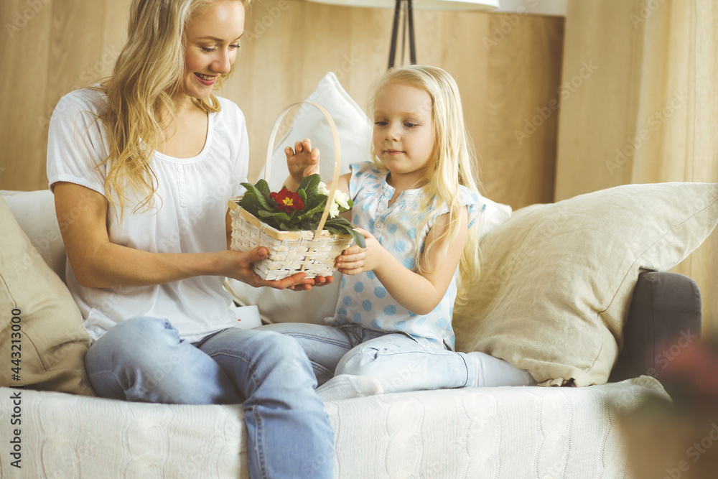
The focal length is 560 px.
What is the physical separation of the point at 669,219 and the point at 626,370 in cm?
30

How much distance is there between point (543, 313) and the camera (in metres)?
1.06

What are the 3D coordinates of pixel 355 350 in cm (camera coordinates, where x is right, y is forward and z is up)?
(-1, 108, -21)

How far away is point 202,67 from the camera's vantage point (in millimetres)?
1024

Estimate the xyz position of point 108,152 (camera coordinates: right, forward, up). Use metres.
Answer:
(-0.45, 1.01, 0.16)

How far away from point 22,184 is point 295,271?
158 centimetres

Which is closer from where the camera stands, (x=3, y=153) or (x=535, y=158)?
(x=3, y=153)

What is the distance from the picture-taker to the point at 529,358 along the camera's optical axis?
1.04m

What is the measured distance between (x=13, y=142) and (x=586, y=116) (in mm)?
2100

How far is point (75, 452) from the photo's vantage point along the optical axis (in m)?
0.82

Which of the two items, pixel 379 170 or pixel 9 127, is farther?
pixel 9 127

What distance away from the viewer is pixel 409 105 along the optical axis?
3.87 ft

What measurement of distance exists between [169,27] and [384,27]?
1.40 meters

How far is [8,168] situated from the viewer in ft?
6.57

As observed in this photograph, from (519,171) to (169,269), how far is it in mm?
1778

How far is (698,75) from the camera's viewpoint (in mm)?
1531

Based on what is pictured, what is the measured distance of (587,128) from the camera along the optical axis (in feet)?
7.04

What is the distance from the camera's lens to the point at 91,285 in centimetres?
100

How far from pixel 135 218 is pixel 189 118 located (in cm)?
24

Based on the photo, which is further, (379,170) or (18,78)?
(18,78)

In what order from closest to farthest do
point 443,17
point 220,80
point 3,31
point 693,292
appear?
point 693,292
point 220,80
point 3,31
point 443,17

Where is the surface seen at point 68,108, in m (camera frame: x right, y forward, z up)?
(-0.52, 1.00, 0.23)

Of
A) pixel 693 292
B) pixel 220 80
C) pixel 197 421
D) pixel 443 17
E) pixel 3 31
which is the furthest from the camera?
pixel 443 17
